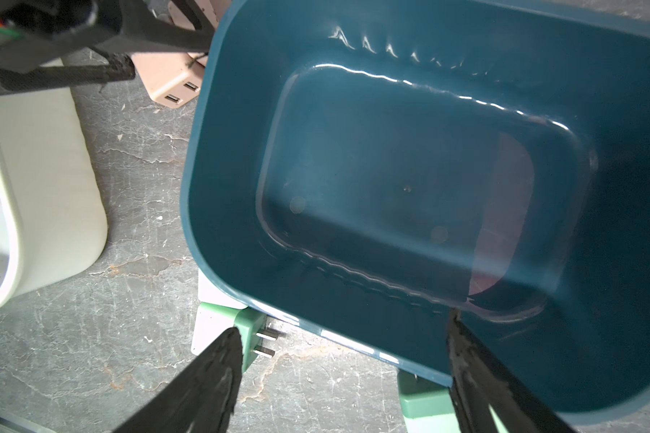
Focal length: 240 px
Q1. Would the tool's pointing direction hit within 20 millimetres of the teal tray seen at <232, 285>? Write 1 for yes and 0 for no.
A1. 0

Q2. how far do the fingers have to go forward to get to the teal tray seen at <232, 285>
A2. 37 millimetres.

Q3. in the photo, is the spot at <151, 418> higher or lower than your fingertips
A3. Lower.

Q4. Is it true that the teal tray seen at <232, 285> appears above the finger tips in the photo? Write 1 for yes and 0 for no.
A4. 1.

